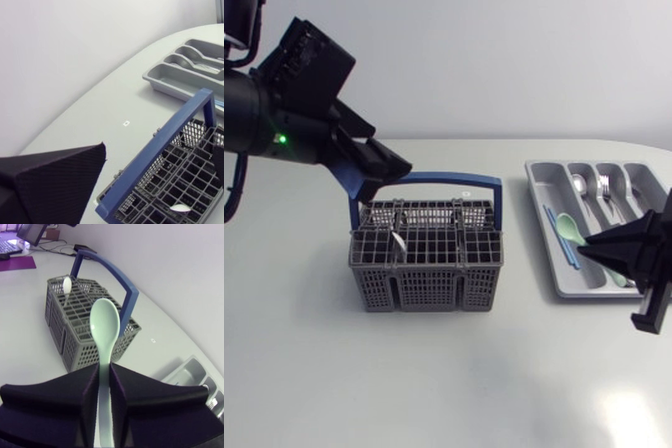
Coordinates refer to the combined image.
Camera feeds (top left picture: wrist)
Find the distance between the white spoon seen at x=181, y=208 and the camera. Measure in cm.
20.9
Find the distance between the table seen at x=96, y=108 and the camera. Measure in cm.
62.7
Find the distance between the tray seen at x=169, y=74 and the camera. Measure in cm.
57.0
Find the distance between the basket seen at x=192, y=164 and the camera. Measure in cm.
24.5
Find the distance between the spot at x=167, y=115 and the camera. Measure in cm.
48.5
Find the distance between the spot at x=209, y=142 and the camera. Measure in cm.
25.5
